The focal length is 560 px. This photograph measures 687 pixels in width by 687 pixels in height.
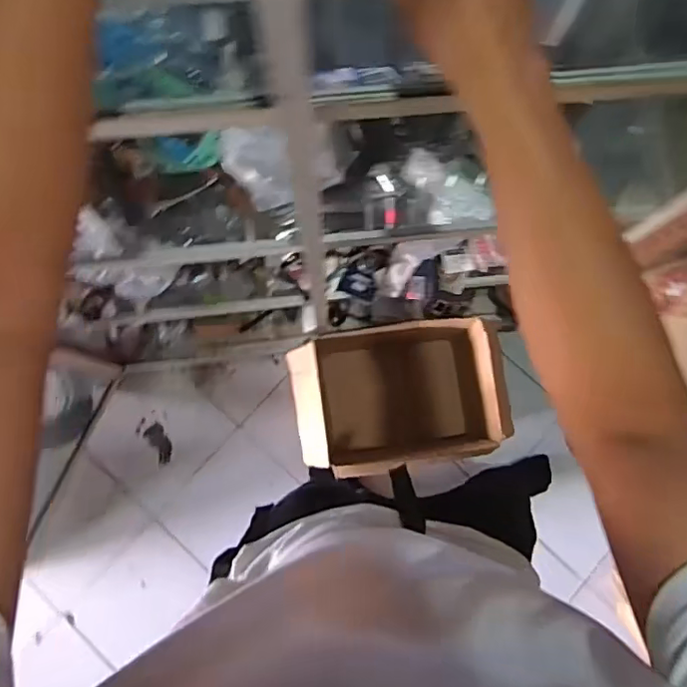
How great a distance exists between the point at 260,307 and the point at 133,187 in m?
0.430

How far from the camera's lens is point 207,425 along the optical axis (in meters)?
1.536

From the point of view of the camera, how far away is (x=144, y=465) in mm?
1524

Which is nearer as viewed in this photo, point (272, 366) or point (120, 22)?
point (120, 22)

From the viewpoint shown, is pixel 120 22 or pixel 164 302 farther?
pixel 164 302

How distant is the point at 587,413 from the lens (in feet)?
1.090

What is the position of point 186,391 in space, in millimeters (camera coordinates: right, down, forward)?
(-415, 121, 1526)

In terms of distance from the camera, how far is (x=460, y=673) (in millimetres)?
324

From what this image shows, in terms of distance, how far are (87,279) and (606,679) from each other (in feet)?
2.916

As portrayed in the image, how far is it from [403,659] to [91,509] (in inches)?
54.23

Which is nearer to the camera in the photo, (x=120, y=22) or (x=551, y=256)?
(x=551, y=256)

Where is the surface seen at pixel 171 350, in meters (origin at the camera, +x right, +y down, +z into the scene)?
(-0.415, 0.011, 1.384)

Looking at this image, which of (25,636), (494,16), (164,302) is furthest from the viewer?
(25,636)

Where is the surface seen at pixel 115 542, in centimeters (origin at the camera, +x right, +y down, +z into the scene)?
(-58.8, 50.9, 150.9)

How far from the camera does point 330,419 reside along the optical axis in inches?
60.89

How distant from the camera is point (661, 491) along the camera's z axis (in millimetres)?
304

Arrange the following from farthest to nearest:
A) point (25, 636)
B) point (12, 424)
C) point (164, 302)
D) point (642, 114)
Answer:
point (25, 636)
point (164, 302)
point (642, 114)
point (12, 424)

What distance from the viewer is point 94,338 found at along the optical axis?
140.0cm

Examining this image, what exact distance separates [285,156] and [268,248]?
171mm

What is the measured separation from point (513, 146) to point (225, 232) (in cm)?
76.2

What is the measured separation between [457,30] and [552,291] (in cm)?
16.0

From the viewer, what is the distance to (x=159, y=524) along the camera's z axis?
1.521 m

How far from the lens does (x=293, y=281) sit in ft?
3.372
